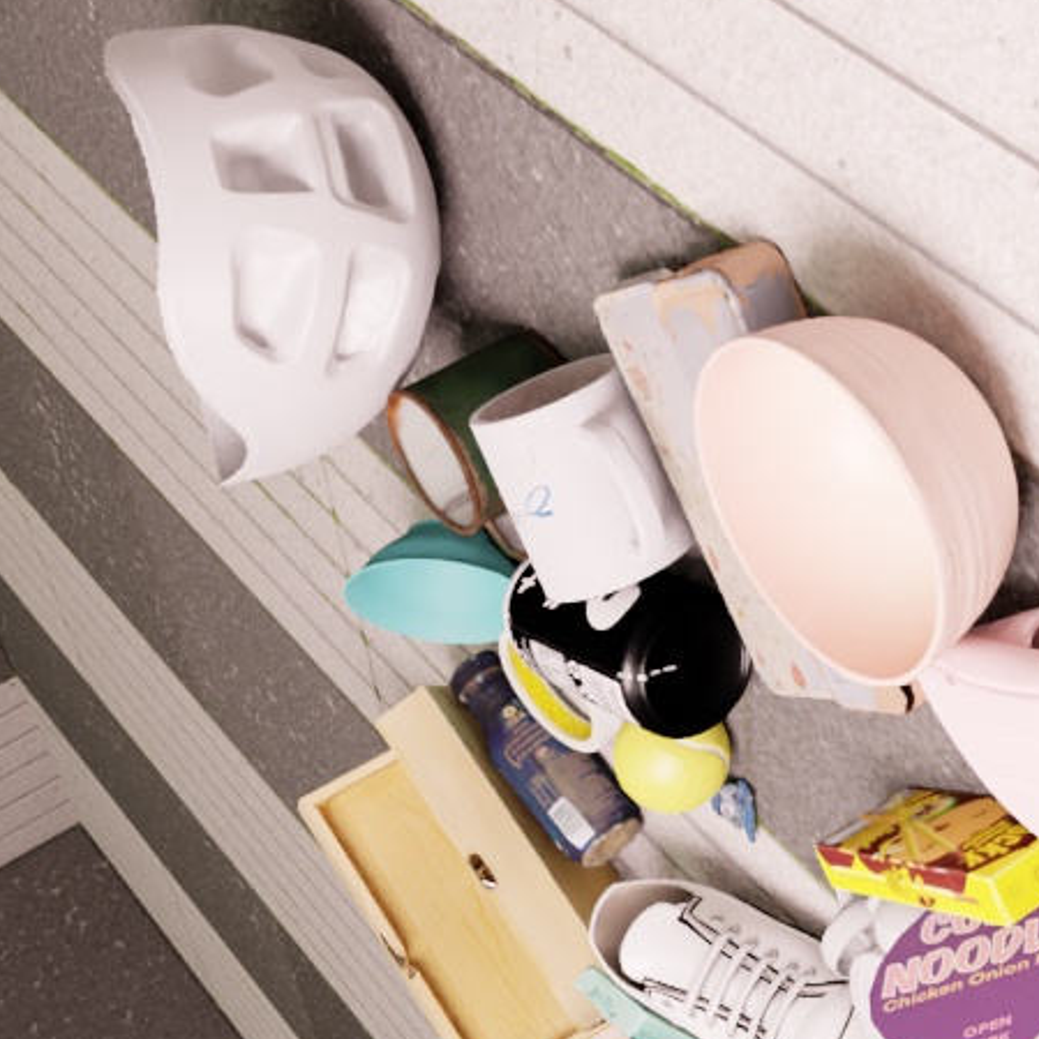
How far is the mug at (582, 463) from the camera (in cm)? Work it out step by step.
Endpoints: (537, 375), (631, 588)
Physical span ~ 11.4 cm
Apparent span = sqrt((631 - 537)**2 + (588 - 375)**2) = 233 px
Focal length ~ 2120 px
Distance = focal length * physical span / apparent span = 2120 * 11.4 / 233 = 103.7 cm
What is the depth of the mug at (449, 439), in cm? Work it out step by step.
Endpoints: (517, 328), (468, 535)
Physical span ~ 11.3 cm
Apparent span = sqrt((517 - 468)**2 + (535 - 328)**2) = 213 px
Distance = focal length * physical span / apparent span = 2120 * 11.3 / 213 = 112.5 cm
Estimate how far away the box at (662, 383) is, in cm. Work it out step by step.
Endpoints: (697, 260), (846, 709)
Physical span ~ 21.5 cm
Apparent span = sqrt((846 - 697)**2 + (709 - 260)**2) = 473 px
Distance = focal length * physical span / apparent span = 2120 * 21.5 / 473 = 96.4 cm
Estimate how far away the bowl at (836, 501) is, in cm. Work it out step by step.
Endpoints: (864, 318), (864, 682)
Physical span ~ 14.3 cm
Apparent span = 682 - 318 = 364 px
Distance = focal length * physical span / apparent span = 2120 * 14.3 / 364 = 83.3 cm
